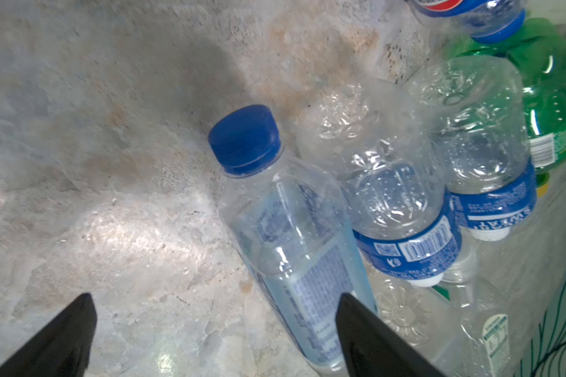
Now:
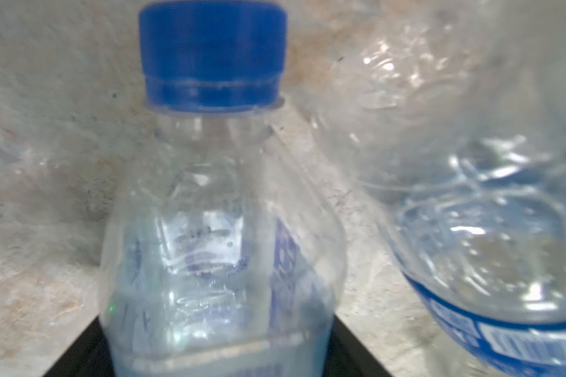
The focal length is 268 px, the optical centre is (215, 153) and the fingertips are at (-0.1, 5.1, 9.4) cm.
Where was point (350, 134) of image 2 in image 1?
[316, 152]
